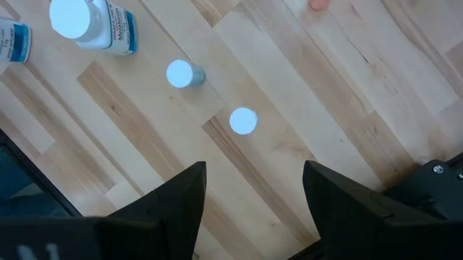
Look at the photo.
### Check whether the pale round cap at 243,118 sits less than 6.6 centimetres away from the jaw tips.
no

